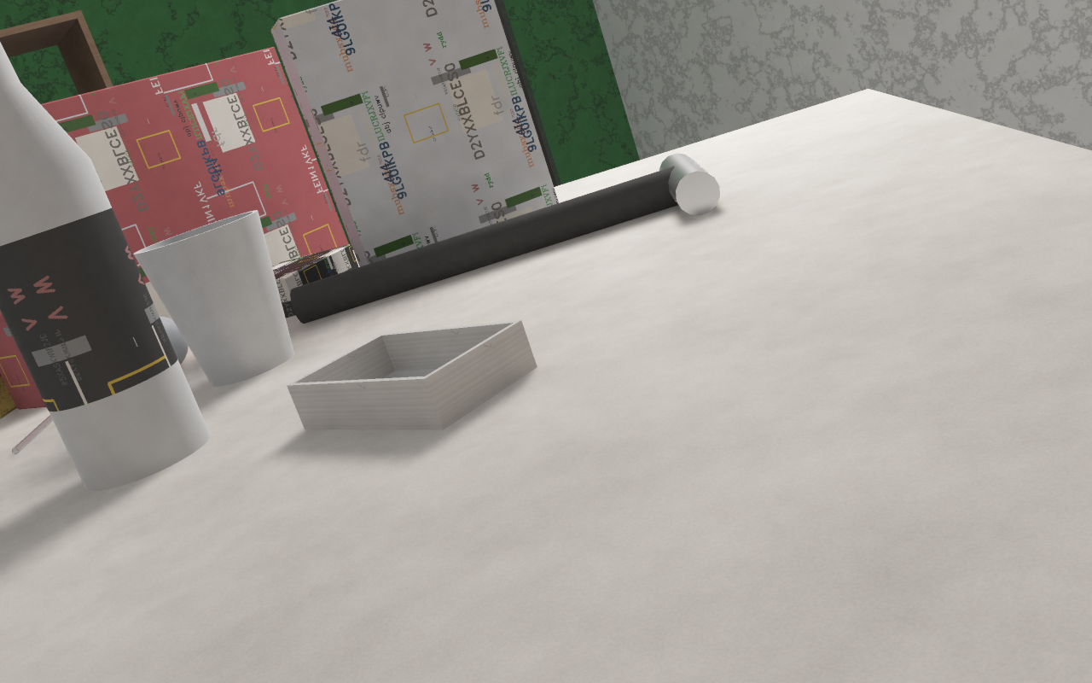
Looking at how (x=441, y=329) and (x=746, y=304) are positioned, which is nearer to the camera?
(x=746, y=304)

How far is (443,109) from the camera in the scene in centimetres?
75.9

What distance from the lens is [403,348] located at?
1.586 feet

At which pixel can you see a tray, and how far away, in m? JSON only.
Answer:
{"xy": [414, 394], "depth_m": 0.399}

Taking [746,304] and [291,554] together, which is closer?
[291,554]

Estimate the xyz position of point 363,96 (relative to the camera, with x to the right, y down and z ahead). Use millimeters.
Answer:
(-129, -173, 739)

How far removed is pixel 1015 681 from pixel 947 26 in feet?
10.875

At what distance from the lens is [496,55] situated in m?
0.766

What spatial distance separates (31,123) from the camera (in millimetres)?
444

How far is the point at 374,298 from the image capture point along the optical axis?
2.287 ft

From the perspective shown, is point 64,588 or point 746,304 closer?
point 64,588

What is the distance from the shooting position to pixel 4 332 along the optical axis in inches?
28.18

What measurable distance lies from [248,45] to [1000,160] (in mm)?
3497

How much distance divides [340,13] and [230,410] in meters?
0.322

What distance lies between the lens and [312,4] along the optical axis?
147.99 inches

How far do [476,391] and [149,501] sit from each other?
14.5 centimetres

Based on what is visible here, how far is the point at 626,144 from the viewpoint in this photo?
4.531 meters

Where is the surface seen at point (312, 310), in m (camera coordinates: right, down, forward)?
(-0.155, -0.021, 0.696)
